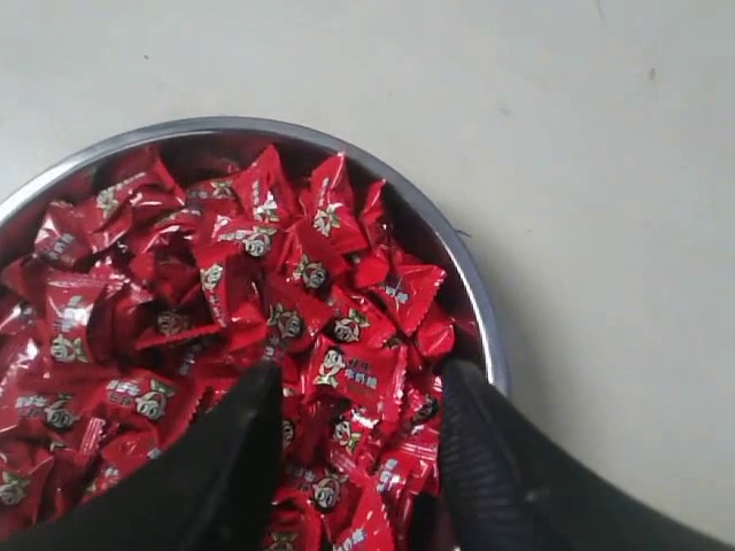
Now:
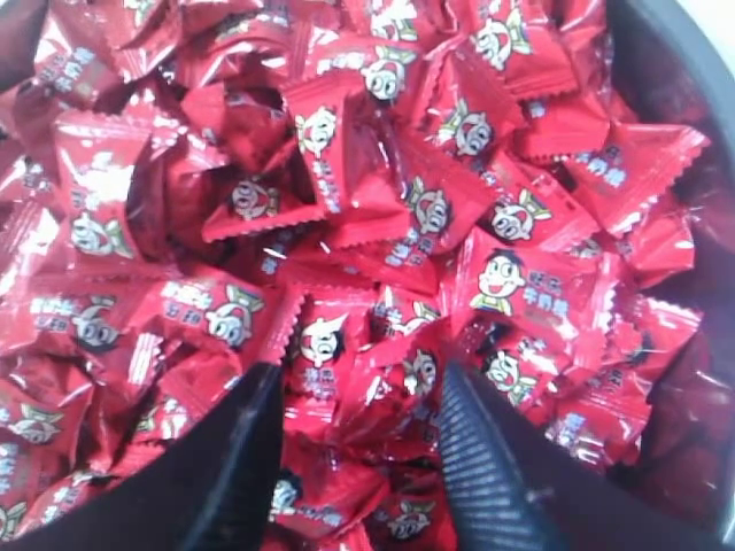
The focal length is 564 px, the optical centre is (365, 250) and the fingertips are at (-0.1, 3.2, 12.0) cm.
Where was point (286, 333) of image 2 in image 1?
[191, 412]
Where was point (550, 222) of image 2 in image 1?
[369, 328]
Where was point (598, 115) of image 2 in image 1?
[383, 261]
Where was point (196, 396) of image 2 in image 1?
[128, 464]
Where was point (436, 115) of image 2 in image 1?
[290, 264]
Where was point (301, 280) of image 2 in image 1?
[204, 377]
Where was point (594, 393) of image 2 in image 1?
[404, 442]
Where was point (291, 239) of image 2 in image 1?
[200, 350]
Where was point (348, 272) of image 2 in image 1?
[238, 370]
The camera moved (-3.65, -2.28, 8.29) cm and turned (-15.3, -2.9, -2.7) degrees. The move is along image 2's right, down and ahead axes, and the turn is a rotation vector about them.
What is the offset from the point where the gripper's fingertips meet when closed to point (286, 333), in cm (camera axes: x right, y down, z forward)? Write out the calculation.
In image 1: (191, 412)
Lens distortion: small
With the camera's turn undone = (191, 412) rotated by (15.3, 2.9, 2.7) degrees = (224, 249)
Parallax in y = 249 - 333 = -84 px
Pixels from centre = 249 - 250 = -1 px
Depth = (focal length * move down - pixels from centre * move ahead) / parallax = (564 * (-2.28) - (-1) * 8.29) / (-84) = (-1285.92 - (-8.29)) / (-84) = -1277.63 / (-84) = 15.2 cm
Right of the camera = (x - centre x) * depth / focal length = (286 - 365) * 15.2 / 564 = -2.1 cm
Down from the camera = (y - centre y) * depth / focal length = (333 - 250) * 15.2 / 564 = 2.2 cm
Offset = (right, down, depth) - fingertips = (-2.1, 2.2, 15.2) - (-0.1, 3.2, 12.0) = (-2.0, -1.0, 3.2) cm
Between the fingers? no
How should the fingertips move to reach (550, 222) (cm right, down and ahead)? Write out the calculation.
In image 1: (369, 328)
Lens distortion: small
With the camera's turn undone = (369, 328) rotated by (15.3, 2.9, 2.7) degrees = (398, 177)
Parallax in x = 398 - 550 = -152 px
Pixels from centre = 398 - 365 = 33 px
Depth = (focal length * move right - pixels from centre * move ahead) / parallax = (564 * (-3.65) - 33 * 8.29) / (-152) = (-2058.6 - 273.57) / (-152) = -2332.17 / (-152) = 15.3 cm
Right of the camera = (x - centre x) * depth / focal length = (550 - 365) * 15.3 / 564 = 5.0 cm
Down from the camera = (y - centre y) * depth / focal length = (222 - 250) * 15.3 / 564 = -0.8 cm
Offset = (right, down, depth) - fingertips = (5.0, -0.8, 15.3) - (-0.1, 3.2, 12.0) = (5.1, -4.0, 3.3) cm
Between the fingers? no
